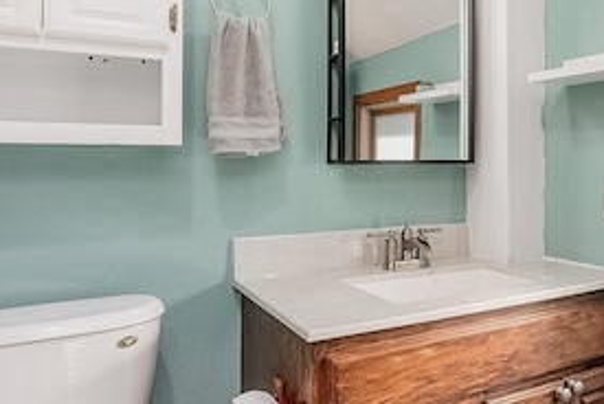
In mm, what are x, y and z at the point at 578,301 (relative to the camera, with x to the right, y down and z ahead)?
(789, 284, 1561)

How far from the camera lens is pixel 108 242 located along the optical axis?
1.70 m

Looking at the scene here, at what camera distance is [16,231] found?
1.63 m

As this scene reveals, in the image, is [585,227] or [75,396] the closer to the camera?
[75,396]

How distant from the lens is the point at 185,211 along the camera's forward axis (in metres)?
1.75

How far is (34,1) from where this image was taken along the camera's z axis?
4.62 ft

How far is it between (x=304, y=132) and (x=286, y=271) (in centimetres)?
43

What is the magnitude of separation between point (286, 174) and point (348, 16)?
0.52m

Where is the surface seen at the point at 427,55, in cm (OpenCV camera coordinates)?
(43, -50, 191)

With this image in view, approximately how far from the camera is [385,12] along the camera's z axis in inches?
72.2

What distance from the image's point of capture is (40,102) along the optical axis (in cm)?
162

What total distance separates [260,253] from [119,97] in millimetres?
580

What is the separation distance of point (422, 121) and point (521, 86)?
37 centimetres

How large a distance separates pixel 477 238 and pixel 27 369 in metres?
1.36

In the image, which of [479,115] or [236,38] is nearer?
[236,38]

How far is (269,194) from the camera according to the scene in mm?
1826

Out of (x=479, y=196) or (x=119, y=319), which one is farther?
(x=479, y=196)

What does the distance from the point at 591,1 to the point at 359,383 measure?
137 centimetres

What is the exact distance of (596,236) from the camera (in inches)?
68.9

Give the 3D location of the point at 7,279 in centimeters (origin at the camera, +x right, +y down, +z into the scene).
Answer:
(-69, 18, 163)

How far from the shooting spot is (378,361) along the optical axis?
4.33 feet
